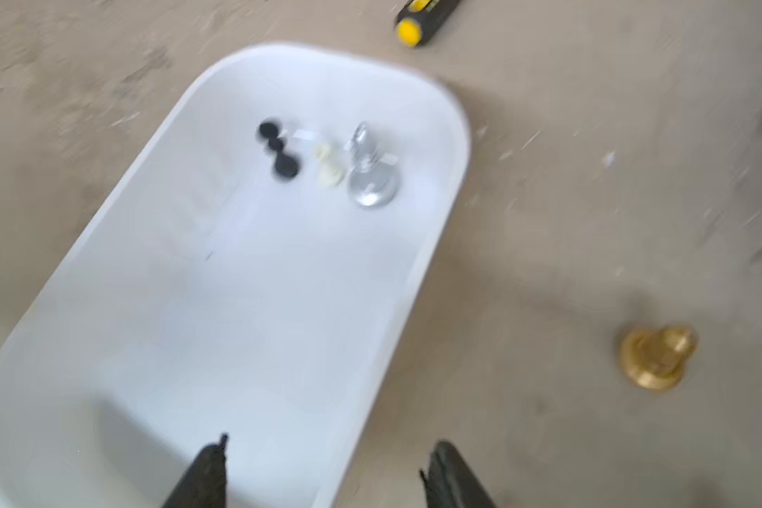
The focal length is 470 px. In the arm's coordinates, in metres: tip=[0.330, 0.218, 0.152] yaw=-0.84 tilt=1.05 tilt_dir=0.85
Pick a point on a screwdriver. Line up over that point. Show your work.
Screwdriver: pixel (430, 7)
Where the gripper would land: (390, 502)
Gap right in the image: about 0.049 m
Gap up in the image: about 0.269 m
Image right, in the arm's axes = (cos(yaw), sin(yaw)) = (cos(-0.84), sin(-0.84)) = (0.667, -0.745)
Image up, in the arm's axes = (-sin(yaw), cos(yaw)) = (0.745, 0.667)
Move = gap right * image right + gap up * image up = 0.049 * (0.667, -0.745) + 0.269 * (0.745, 0.667) = (0.233, 0.143) m
Goal = tip + move = (0.330, 0.218) + (0.233, 0.143) = (0.563, 0.361) m
Distance to move = sqrt(0.233^2 + 0.143^2) = 0.273 m
Lined up before the move (within 0.02 m)? 0.273 >= 0.02, so no
